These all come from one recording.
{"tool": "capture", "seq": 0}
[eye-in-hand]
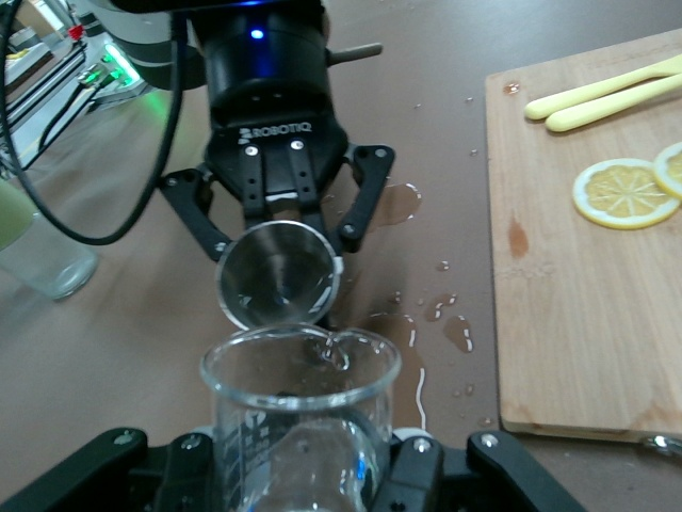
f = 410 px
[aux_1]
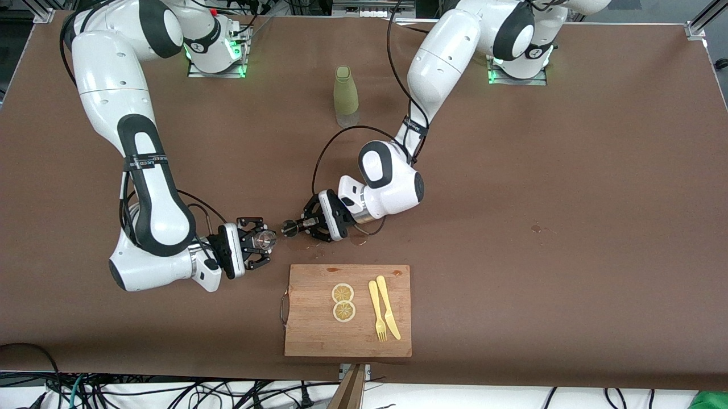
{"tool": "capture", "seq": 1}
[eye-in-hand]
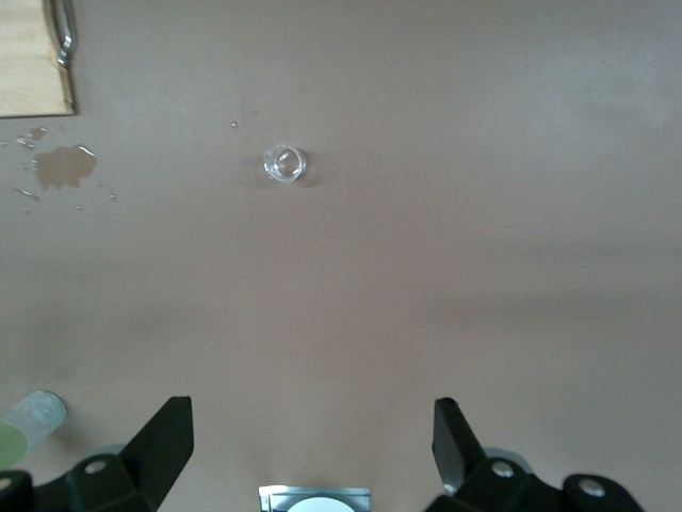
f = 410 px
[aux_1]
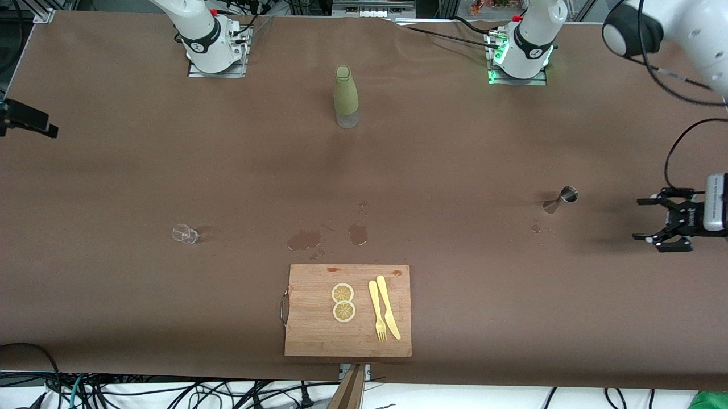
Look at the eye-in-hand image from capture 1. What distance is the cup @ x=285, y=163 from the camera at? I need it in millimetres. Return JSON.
{"result_mm": 586}
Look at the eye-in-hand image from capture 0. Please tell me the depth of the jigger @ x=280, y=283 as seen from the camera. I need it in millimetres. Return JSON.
{"result_mm": 195}
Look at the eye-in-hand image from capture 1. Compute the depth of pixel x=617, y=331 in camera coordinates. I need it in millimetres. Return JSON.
{"result_mm": 626}
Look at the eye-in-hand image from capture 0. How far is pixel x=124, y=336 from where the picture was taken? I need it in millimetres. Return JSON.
{"result_mm": 386}
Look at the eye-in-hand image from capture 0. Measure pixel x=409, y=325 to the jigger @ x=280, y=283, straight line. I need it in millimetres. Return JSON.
{"result_mm": 119}
